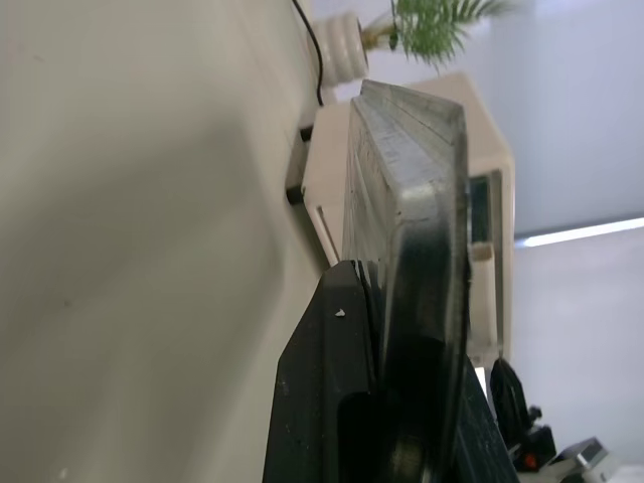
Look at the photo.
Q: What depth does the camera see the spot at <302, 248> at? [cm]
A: 37.8 centimeters
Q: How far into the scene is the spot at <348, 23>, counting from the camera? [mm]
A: 544 millimeters
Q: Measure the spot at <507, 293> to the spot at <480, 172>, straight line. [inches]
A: 6.0 inches
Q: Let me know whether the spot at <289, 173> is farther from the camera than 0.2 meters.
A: Yes
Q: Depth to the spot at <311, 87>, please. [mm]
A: 529 millimeters
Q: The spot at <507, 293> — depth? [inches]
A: 15.8 inches
